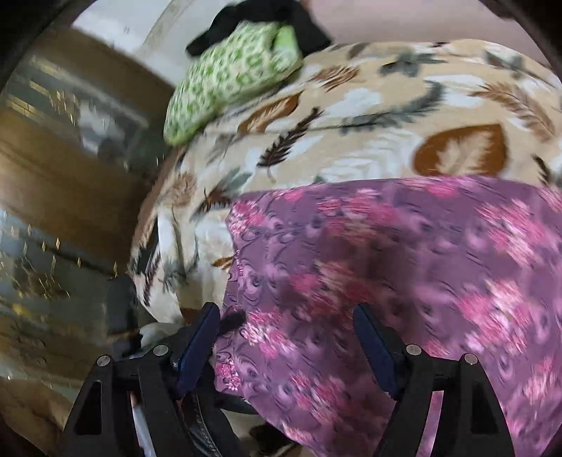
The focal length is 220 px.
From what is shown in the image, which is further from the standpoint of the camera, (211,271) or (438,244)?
(211,271)

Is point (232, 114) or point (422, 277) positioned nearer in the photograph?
point (422, 277)

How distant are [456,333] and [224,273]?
0.31 m

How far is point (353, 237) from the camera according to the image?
0.645 feet

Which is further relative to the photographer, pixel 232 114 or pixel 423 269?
pixel 232 114

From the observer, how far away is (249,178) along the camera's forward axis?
0.39m

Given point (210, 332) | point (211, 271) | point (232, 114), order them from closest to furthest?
point (210, 332) < point (211, 271) < point (232, 114)

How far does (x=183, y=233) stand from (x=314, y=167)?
1.006 ft

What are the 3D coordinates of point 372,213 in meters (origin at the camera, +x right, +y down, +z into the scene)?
(0.087, -0.029, 0.189)

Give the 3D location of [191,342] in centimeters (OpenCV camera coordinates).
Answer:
(-3.6, 4.0, 7.7)

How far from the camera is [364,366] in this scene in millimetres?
156

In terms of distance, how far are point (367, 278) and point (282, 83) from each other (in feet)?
1.73

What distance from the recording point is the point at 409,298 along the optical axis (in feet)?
0.49

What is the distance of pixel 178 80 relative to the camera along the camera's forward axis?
0.88m

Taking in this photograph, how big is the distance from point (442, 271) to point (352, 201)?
11.0 cm

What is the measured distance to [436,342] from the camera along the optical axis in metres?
0.13

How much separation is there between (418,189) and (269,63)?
45.2 cm

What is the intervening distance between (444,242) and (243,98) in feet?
1.82

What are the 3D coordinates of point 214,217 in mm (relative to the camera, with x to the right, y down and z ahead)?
(-124, -52, 394)

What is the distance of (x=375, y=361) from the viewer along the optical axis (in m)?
0.08

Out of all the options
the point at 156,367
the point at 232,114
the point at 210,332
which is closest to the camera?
the point at 156,367

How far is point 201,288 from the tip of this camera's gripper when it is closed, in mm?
252

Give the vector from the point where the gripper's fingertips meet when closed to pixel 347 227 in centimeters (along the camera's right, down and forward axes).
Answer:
(6.4, -5.3, 7.4)

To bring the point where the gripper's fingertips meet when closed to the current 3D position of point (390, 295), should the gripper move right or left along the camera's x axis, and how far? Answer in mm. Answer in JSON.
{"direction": "right", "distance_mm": 89}

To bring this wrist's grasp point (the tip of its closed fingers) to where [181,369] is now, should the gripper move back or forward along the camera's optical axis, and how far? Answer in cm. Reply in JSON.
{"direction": "back", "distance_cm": 6.5}

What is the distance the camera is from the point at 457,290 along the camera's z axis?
5.01 inches

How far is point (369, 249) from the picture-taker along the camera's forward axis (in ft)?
0.60
